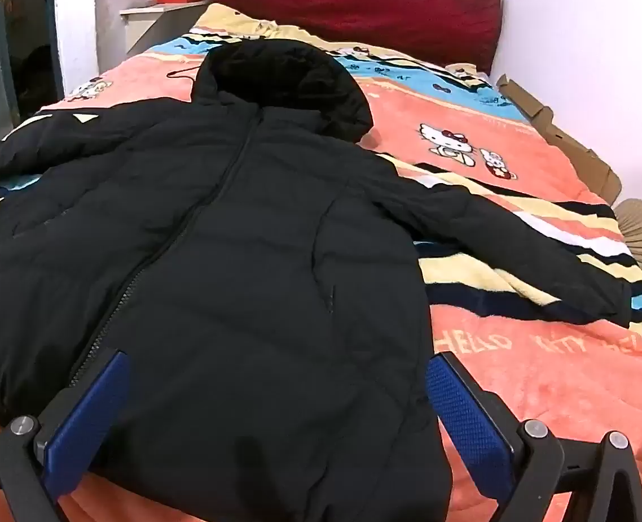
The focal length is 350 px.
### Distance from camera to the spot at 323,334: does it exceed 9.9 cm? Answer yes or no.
Yes

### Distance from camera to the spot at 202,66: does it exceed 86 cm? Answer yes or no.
No

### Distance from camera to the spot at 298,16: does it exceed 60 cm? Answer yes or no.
Yes

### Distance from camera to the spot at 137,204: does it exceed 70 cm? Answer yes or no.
No

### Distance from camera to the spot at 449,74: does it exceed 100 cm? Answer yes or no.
Yes

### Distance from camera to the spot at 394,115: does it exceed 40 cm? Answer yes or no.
Yes

